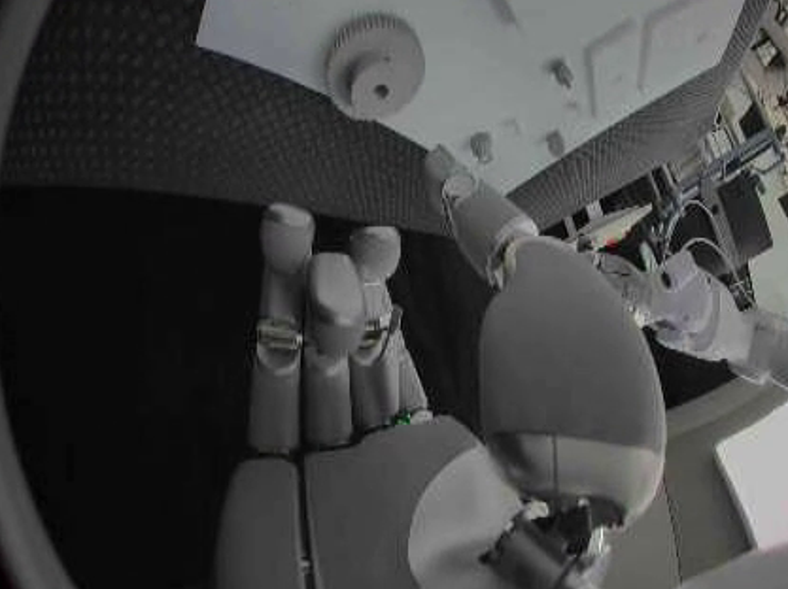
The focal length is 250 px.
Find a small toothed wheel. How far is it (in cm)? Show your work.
Position in the image: (375, 65)
Endpoints: (375, 14), (375, 117)
Span in pixels = 117 - 14 = 103 px
Real span ~ 5.1 cm
Depth = focal length * real span / span in pixels = 250 * 5.1 / 103 = 12.4 cm
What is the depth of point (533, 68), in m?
0.17
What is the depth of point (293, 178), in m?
0.20
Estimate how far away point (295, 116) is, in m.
0.15
